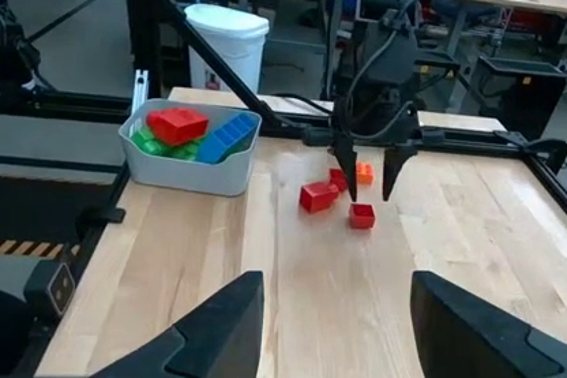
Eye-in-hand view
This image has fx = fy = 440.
**Which way should the red block at pixel [179, 124] slide to get farther from the centre of the photo, left or right?**
left

**Scanning the photo from the right edge inward, does the red block at pixel [179, 124] show up earlier than the small orange block at pixel [370, 179]?**
no

**Say the small orange block at pixel [370, 179] is blown rightward. Does it drift toward the middle or the edge of the image?**
the edge

